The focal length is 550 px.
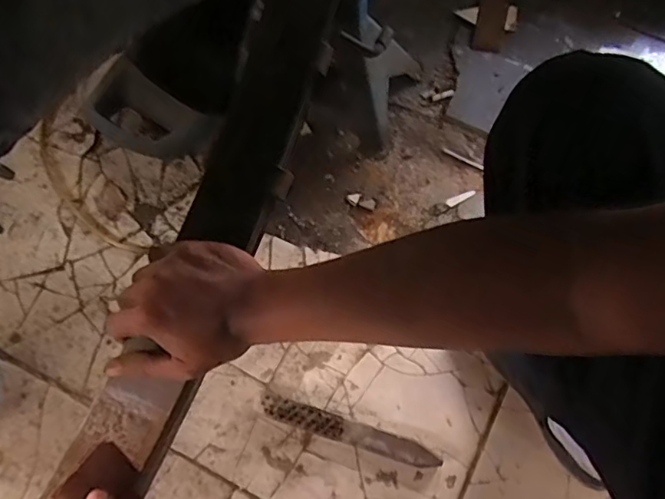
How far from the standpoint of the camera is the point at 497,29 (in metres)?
0.843

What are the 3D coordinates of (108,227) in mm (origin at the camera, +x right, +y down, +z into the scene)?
(-300, -29, 770)

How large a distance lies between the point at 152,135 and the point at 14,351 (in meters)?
0.329

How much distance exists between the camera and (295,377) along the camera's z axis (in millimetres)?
703

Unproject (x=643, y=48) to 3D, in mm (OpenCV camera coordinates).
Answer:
(484, -313, 833)

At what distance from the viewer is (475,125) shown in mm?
813

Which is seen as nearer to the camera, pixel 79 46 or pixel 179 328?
pixel 79 46

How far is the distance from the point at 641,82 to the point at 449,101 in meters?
0.513

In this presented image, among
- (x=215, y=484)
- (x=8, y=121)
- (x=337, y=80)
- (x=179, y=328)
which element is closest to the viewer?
(x=8, y=121)

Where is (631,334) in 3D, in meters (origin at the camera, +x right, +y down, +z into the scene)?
(0.153, 0.043, 0.275)

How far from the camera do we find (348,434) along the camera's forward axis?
65.4cm

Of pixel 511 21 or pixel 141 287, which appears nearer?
pixel 141 287

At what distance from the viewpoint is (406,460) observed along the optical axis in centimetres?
63.9

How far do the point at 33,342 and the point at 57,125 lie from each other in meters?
0.305

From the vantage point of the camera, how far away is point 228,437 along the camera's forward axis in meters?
0.681

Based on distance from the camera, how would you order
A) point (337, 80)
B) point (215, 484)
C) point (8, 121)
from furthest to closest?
point (337, 80), point (215, 484), point (8, 121)

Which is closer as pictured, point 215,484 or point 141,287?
point 141,287

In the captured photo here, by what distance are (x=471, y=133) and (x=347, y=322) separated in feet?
1.685

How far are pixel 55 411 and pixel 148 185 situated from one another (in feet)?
1.019

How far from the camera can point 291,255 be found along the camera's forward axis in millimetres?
765

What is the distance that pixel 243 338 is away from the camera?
449mm

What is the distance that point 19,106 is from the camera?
8.34 inches

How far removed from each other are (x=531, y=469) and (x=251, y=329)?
40.6cm
